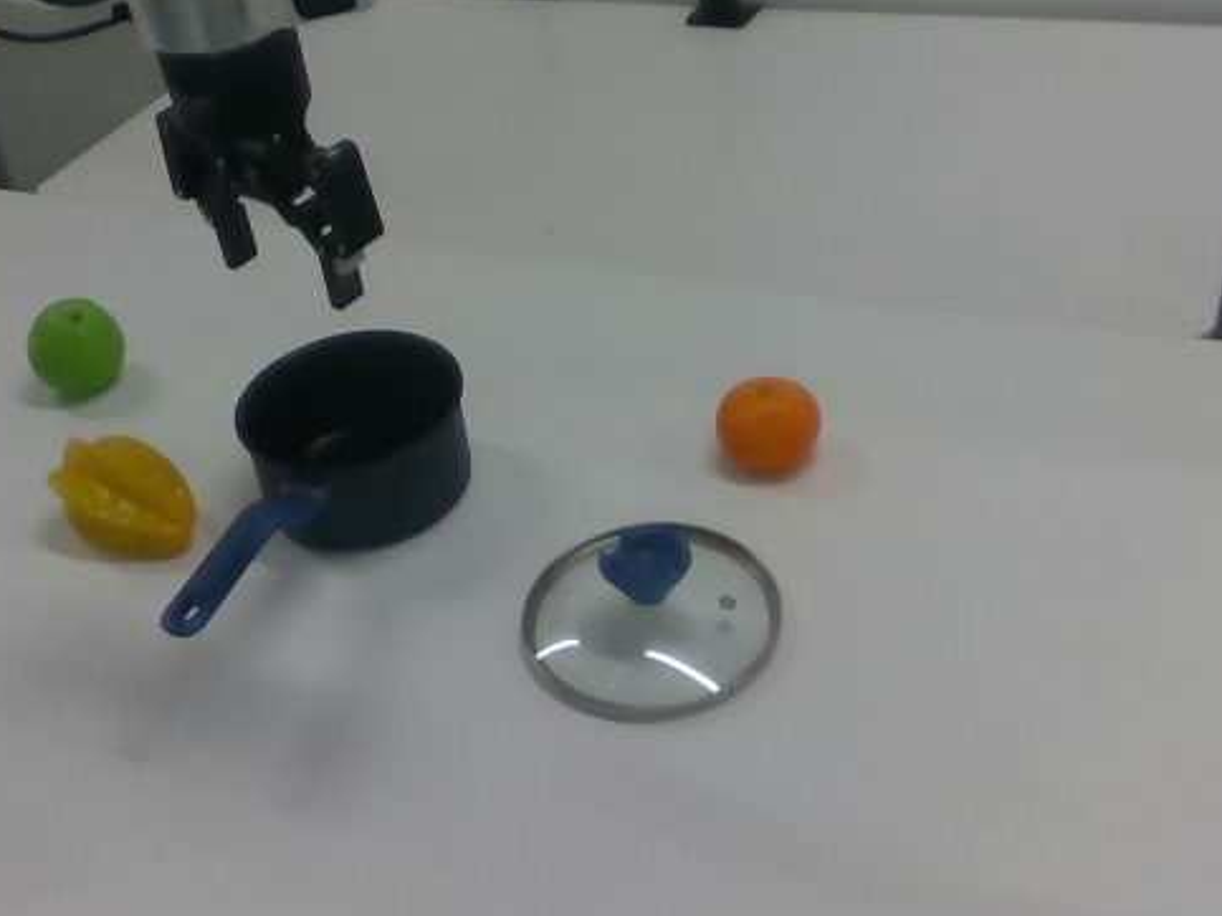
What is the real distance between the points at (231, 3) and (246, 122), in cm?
6.8
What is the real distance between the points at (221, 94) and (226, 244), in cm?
14.2
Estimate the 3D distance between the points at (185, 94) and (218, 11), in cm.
5.9
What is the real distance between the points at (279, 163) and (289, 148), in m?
0.012
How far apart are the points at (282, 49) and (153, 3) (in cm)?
7.2
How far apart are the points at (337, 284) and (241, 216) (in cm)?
9.5
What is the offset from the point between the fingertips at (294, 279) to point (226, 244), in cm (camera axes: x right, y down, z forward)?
-4.2, -2.2, 0.9
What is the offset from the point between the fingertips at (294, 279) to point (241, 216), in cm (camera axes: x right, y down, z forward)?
-3.4, -3.9, 1.2
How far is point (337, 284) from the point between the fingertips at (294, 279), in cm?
5.3
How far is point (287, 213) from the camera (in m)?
0.845
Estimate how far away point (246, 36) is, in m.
0.779
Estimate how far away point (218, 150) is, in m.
0.866
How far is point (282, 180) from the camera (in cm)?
84.1
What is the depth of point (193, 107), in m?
0.810
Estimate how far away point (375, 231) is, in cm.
84.4
